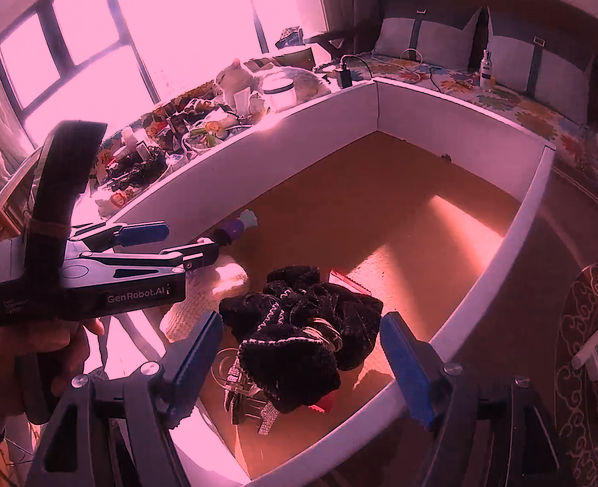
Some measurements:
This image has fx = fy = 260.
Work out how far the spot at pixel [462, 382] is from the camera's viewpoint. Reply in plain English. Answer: Close to 6.1 centimetres.
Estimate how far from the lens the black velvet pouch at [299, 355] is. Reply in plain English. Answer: I'd say 13.2 centimetres.
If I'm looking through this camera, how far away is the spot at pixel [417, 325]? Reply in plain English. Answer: About 21.1 centimetres.
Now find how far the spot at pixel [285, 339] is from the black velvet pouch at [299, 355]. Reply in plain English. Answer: About 1.2 centimetres.
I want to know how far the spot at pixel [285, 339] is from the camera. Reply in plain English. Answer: Roughly 13.9 centimetres from the viewpoint.
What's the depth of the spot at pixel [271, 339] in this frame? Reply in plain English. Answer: I'd say 13.9 centimetres.
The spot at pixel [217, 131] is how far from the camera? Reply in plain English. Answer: Somewhere near 57.7 centimetres.
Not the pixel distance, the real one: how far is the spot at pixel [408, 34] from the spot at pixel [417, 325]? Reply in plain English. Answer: Straight line: 140.9 centimetres.
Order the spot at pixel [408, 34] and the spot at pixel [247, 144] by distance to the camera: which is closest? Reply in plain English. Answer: The spot at pixel [247, 144] is closer to the camera.
